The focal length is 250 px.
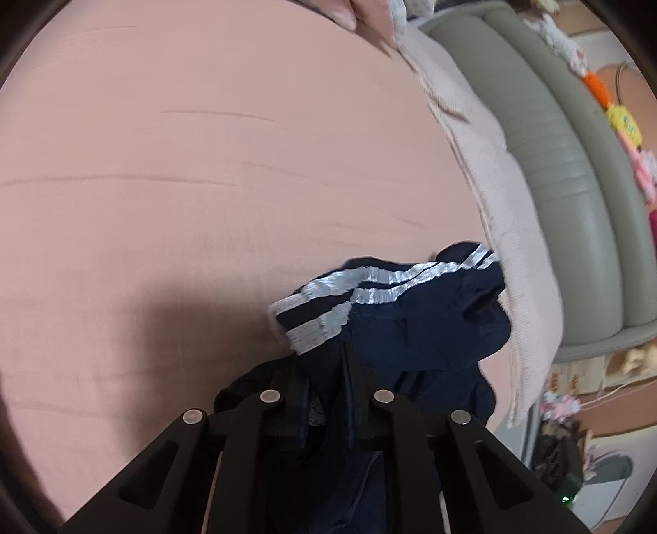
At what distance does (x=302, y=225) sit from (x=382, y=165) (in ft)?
0.482

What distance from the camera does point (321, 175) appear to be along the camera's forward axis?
0.210m

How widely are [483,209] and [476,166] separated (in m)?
0.108

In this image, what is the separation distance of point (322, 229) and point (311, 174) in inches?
2.00

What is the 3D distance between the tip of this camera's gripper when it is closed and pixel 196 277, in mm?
84

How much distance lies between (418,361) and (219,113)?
0.263m

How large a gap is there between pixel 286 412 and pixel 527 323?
1.885 ft

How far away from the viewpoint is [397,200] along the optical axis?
0.270 meters

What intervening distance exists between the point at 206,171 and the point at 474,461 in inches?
8.08

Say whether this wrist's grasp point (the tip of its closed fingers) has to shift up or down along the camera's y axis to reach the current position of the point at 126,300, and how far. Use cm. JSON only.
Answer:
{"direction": "up", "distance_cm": 2.3}

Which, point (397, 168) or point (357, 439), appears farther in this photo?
point (397, 168)

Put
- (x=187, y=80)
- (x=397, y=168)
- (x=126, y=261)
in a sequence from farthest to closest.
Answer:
(x=397, y=168)
(x=187, y=80)
(x=126, y=261)

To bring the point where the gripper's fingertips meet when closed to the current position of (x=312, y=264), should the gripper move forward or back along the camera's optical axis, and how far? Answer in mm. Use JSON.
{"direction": "forward", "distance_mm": 56}

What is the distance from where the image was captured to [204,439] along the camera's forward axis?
64 millimetres

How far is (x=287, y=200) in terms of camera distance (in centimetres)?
18.5

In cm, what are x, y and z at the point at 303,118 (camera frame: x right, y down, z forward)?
(-2.1, -15.7, 21.4)

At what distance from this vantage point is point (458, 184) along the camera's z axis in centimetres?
40.7

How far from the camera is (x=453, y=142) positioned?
0.453m

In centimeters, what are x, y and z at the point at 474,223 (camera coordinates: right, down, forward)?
(27.6, -10.3, 40.6)

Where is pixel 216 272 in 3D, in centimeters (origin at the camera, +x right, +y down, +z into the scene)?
(-6.6, -0.4, 14.5)

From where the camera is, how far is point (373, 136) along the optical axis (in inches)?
10.79

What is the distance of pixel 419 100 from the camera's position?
16.71 inches

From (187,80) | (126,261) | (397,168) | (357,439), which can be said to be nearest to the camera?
(357,439)

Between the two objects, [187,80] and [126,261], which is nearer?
[126,261]

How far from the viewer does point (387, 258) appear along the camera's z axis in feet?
0.776

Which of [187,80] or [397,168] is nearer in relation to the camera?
[187,80]

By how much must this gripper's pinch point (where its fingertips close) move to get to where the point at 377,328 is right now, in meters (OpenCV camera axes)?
(0.039, 0.002, 0.052)
